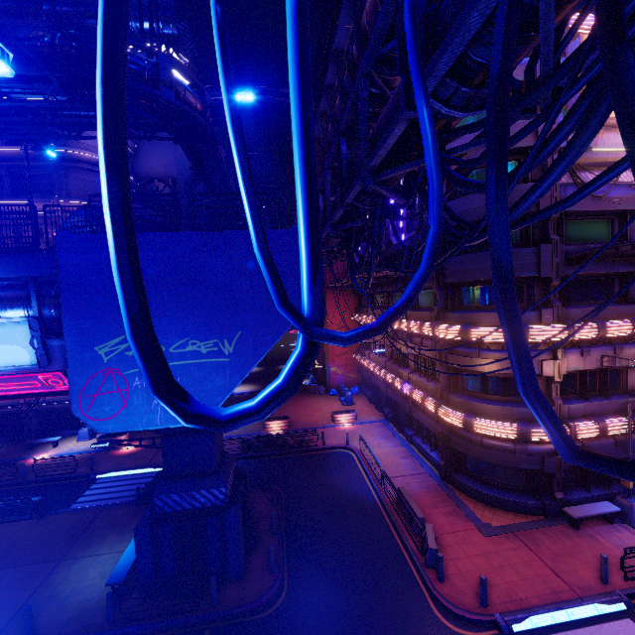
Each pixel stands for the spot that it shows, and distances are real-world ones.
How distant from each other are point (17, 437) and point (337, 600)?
32417mm

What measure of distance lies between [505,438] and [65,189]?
134ft

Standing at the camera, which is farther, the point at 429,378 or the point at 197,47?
the point at 429,378

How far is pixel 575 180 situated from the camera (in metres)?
14.5

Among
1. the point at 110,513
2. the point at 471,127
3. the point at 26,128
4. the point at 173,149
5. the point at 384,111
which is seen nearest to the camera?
the point at 471,127

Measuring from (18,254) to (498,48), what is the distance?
41.1 ft

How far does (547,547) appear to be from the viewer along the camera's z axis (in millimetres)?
13672

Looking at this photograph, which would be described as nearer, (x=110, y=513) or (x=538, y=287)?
(x=538, y=287)

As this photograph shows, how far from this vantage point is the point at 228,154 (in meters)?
16.4

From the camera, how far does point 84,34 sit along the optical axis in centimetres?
1362

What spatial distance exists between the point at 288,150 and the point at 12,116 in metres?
19.2

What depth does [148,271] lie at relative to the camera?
385 inches

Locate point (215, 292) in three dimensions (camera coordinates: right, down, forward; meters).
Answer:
(-3.23, -0.80, 10.08)

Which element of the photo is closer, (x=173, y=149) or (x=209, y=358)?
(x=209, y=358)

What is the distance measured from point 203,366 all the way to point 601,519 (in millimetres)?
19618

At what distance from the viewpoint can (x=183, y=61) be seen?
39.4 metres

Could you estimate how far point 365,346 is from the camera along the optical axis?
36812 millimetres

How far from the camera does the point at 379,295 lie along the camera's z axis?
31.4 metres

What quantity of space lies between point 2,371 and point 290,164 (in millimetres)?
15620

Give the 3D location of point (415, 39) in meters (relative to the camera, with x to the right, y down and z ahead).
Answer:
(0.44, -1.24, 1.42)

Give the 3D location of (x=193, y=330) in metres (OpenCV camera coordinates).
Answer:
(-3.91, 0.42, 10.04)

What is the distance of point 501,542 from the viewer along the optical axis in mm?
14078

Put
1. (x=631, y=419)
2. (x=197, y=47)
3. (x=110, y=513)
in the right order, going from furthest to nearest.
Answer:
(x=110, y=513), (x=631, y=419), (x=197, y=47)
